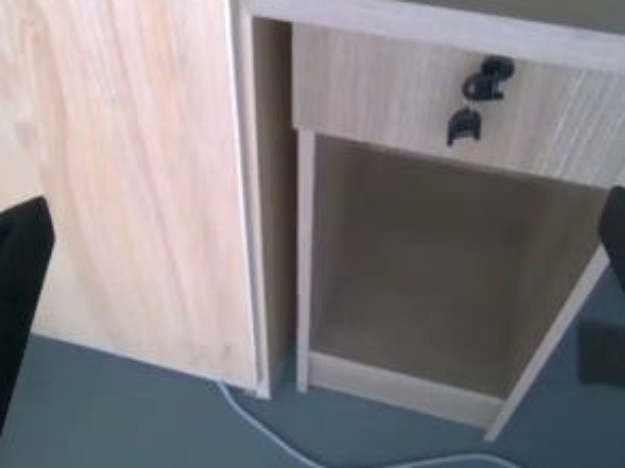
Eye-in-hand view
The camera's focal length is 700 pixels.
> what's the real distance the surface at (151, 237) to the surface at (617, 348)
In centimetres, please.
80.0cm
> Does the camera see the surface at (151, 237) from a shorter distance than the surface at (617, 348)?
Yes
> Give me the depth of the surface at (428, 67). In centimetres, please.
53.8cm
